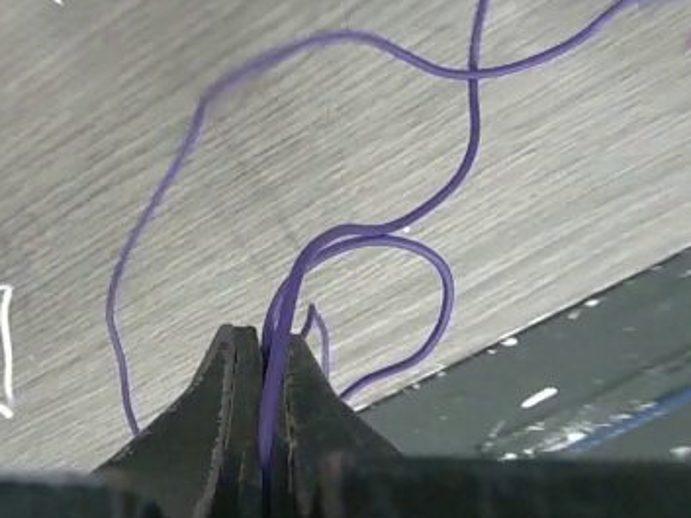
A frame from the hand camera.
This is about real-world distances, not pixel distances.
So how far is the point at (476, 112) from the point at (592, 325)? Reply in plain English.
roughly 9.4 cm
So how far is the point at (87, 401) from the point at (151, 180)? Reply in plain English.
roughly 8.9 cm
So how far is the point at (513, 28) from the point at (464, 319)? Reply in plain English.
roughly 9.9 cm
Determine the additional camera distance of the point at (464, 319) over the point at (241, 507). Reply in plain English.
by 19.9 cm
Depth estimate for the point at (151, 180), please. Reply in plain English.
22.8 cm or so.
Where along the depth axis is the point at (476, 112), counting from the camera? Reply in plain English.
I'd say 23.2 cm.
